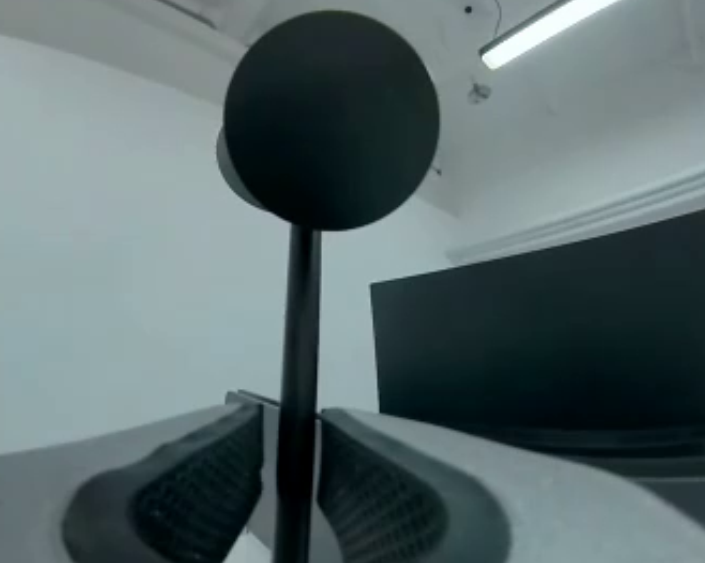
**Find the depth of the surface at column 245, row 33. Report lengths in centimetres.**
Roughly 194.4 cm

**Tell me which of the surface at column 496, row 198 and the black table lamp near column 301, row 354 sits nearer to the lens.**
The black table lamp near column 301, row 354

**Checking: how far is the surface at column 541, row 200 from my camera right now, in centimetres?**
Roughly 280.4 cm

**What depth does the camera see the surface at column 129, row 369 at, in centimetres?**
Roughly 114.6 cm

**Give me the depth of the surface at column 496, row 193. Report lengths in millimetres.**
Roughly 3136 mm

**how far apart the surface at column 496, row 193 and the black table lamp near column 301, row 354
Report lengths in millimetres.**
Roughly 3473 mm

